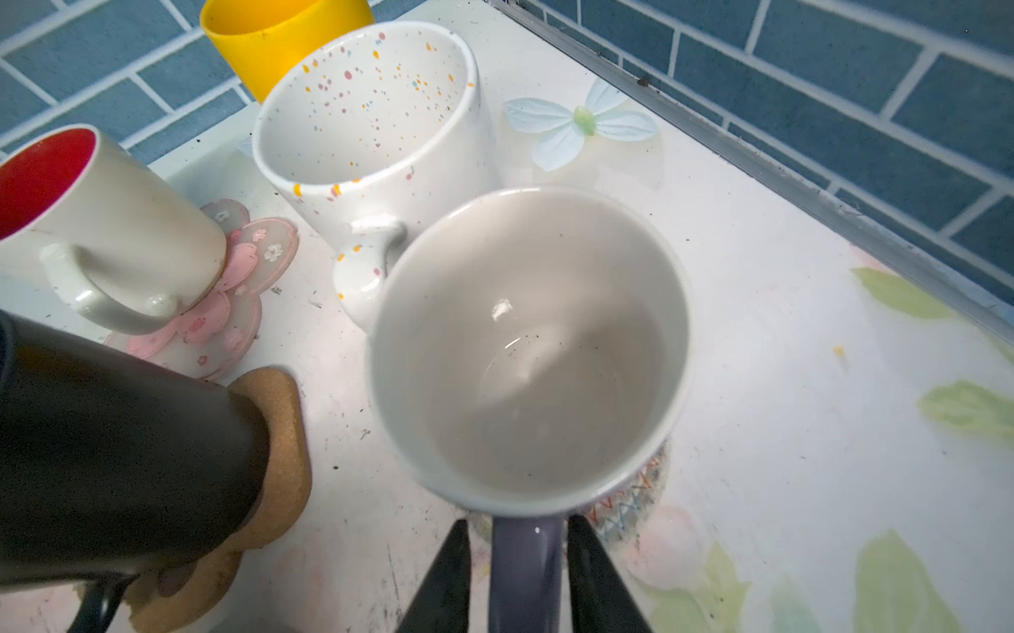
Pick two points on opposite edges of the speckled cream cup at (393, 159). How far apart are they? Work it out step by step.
Real span ≈ 7.7 cm
Edge pixels: (300, 215), (485, 105)
Span in pixels = √((485 - 300)² + (215 - 105)²) = 215 px
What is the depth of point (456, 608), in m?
0.072
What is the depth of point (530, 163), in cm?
25.0
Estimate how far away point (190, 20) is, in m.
0.319
